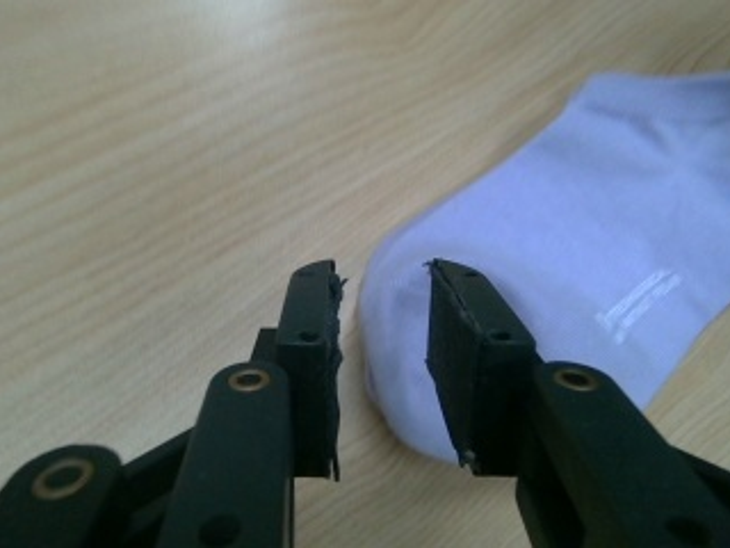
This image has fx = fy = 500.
Q: the depth at the point at 660,115? [inches] Answer in a sentence.
A: The depth is 7.7 in.
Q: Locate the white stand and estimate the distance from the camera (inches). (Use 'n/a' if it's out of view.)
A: n/a
Q: Not the pixel distance, the real one: how far is the point at 361,318 from the sock at 580,263? [inches] Answer in a sentence. (Use 'n/a' if it's out of view.)
A: They're about 3.2 in apart.
Q: Estimate the camera's range to the point at 188,53. [inches] Tell me briefly.
A: Depth: 7.3 in.
